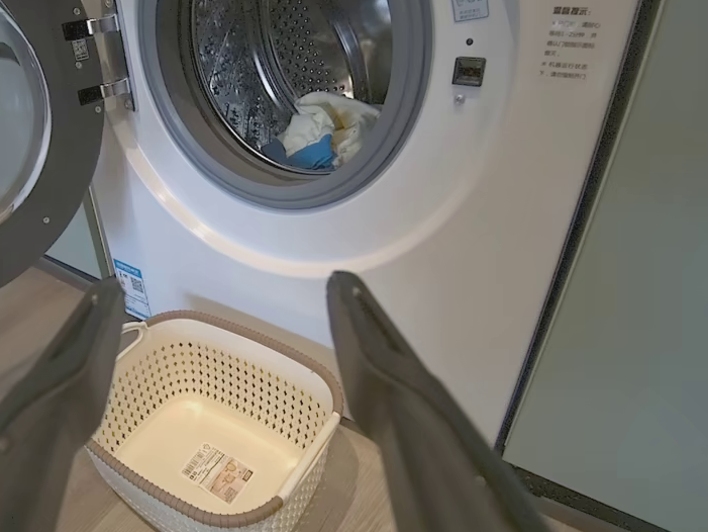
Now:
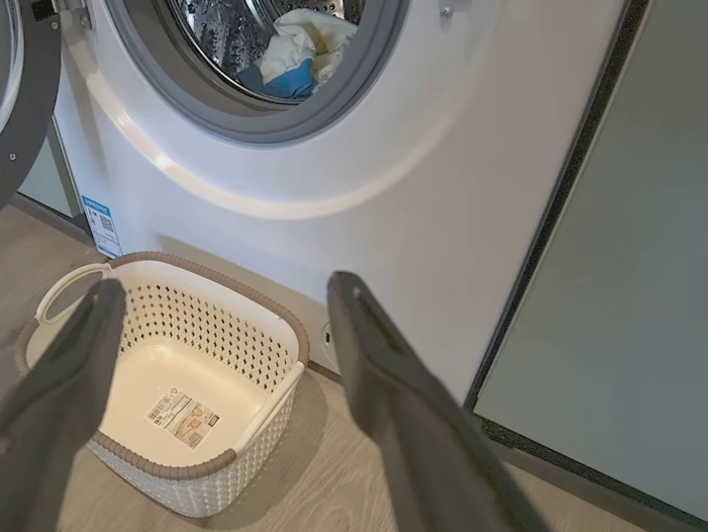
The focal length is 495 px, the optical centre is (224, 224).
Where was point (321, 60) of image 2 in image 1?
[339, 135]
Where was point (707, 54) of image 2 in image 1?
[684, 132]
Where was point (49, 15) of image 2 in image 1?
[95, 100]
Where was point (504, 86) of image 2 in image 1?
[513, 159]
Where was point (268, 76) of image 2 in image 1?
[291, 149]
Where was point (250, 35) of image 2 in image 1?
[267, 112]
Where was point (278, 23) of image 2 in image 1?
[298, 103]
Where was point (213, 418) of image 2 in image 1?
[247, 473]
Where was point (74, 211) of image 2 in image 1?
[104, 274]
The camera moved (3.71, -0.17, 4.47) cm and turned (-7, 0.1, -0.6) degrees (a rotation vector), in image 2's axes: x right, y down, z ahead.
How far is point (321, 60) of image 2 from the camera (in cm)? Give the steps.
Same point in image 1: (339, 135)
Lens distortion: small
Corrected for the turn = (339, 135) rotated by (7, -0.1, 0.6) degrees = (343, 72)
Parallax in x = 343 - 321 = 22 px
Pixels from centre = 343 - 224 = 119 px
Depth = (focal length * move right - pixels from centre * move ahead) / parallax = (495 * 3.71 - 119 * 4.47) / 22 = (1836.45 - 531.93) / 22 = 1304.52 / 22 = 59.3 cm
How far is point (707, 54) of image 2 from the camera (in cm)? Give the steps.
Same point in image 1: (684, 132)
Lens distortion: too large to triangulate
Depth: about 24.7 cm
